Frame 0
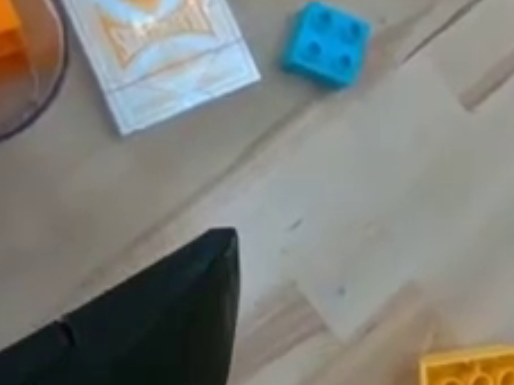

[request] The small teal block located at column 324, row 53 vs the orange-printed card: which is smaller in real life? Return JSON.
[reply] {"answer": "small teal block"}
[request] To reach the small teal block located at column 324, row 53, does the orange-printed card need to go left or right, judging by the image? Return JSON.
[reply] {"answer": "right"}
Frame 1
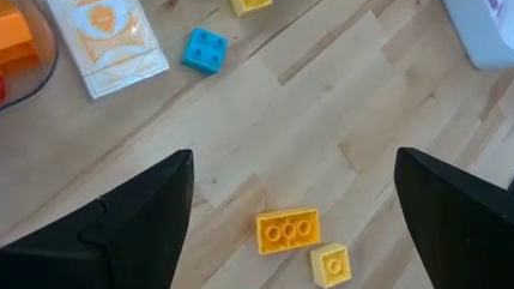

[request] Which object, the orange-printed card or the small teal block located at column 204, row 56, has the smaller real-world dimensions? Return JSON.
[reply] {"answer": "small teal block"}
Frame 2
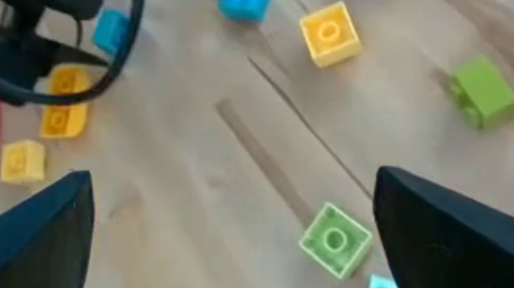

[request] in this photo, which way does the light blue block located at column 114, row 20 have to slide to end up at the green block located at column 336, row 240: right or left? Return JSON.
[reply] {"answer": "right"}
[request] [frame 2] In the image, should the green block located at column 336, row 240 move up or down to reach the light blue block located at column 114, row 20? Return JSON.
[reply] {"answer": "up"}
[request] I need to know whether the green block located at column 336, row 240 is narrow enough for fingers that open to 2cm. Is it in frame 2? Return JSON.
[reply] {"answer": false}
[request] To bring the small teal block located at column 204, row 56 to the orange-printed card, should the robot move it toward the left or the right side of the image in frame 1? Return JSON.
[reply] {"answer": "left"}
